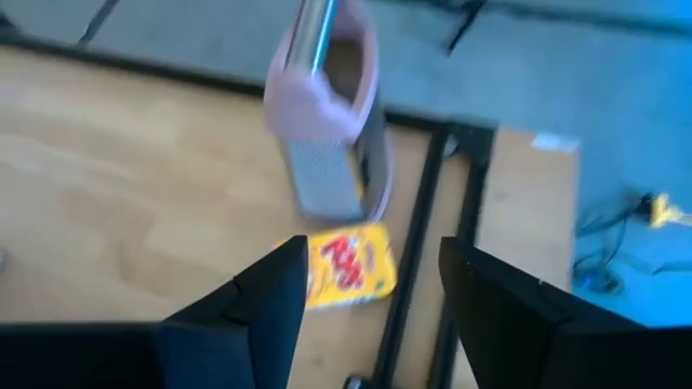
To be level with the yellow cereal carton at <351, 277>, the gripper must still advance 8.4 inches.
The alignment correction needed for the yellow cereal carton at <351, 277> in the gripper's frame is 0.1 inches left and 6.1 inches down.
